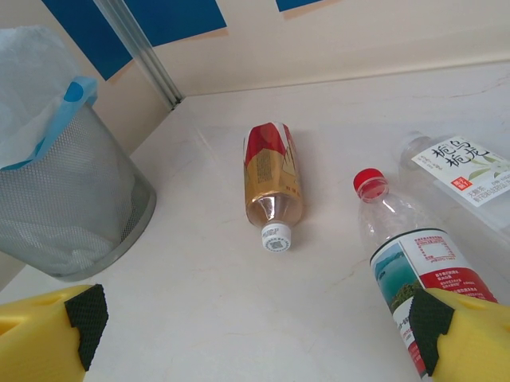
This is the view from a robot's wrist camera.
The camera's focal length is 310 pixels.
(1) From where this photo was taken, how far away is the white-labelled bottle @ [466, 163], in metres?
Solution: 0.276 metres
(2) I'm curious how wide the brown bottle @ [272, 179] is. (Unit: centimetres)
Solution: 6.4 centimetres
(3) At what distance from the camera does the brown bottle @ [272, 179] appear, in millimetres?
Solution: 347 millimetres
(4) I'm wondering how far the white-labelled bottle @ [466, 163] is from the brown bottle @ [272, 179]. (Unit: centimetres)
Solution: 18.3 centimetres
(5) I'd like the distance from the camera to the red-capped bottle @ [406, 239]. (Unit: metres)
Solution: 0.241 metres
